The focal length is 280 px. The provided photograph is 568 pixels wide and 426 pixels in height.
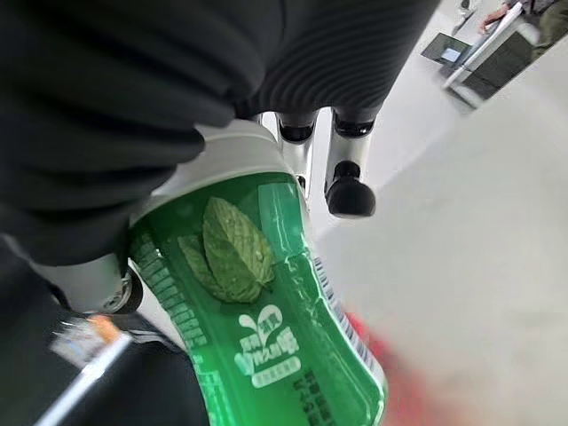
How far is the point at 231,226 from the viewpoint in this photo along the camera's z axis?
74 mm

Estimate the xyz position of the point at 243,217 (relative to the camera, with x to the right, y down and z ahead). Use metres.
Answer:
(-0.007, -0.002, 0.075)

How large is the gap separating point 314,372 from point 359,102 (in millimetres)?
78

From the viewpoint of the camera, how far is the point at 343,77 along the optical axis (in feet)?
0.226

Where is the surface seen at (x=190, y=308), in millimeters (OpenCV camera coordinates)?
(-22, 22, 77)

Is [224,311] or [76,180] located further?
[224,311]

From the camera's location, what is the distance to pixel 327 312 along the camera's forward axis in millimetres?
82

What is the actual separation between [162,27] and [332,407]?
9.1 centimetres

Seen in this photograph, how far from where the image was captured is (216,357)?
3.04 inches

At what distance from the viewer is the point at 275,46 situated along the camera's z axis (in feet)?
0.182

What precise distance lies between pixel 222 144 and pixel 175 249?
0.102ft

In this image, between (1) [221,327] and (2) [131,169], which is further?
(1) [221,327]

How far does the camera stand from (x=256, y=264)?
7.6 cm

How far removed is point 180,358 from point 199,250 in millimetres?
836

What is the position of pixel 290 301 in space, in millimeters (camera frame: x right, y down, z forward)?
(6, 21, 77)

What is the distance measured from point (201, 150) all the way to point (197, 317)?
0.044 meters

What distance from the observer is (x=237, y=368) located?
0.076 m

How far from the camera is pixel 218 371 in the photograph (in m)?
0.077

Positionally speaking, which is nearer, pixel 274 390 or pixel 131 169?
pixel 131 169

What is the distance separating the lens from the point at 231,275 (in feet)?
0.244

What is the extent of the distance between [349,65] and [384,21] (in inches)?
0.48
